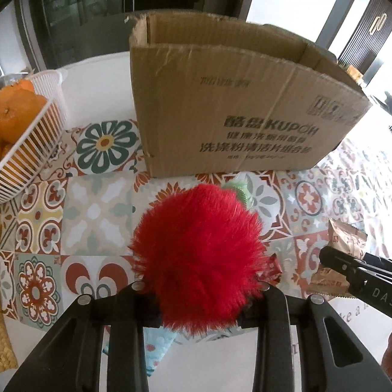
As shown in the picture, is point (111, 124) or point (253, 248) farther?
point (111, 124)

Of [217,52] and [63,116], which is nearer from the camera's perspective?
[217,52]

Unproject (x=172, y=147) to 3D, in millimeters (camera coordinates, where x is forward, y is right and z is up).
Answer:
(158, -20, 42)

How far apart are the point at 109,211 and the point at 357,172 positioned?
1.429 ft

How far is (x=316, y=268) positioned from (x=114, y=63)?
0.550m

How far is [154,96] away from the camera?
104mm

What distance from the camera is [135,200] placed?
19.9 centimetres

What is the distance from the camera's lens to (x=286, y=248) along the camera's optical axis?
19.5cm

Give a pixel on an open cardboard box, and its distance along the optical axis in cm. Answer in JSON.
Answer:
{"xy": [232, 114], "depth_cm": 13.0}

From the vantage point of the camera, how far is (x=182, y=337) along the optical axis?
0.146 metres

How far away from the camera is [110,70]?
1.015 feet

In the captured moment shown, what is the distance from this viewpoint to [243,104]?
0.120 metres

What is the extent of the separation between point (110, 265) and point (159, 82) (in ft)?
0.561

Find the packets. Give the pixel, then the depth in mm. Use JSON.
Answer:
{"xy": [345, 238], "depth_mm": 140}

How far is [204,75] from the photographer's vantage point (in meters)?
0.095

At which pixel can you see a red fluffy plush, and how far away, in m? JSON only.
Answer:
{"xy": [199, 256], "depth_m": 0.064}

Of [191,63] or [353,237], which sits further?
[353,237]

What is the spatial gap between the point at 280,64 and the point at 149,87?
0.083 metres

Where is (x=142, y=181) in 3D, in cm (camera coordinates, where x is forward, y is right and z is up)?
(20.9, -6.2, 1.7)

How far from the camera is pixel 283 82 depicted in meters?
0.100
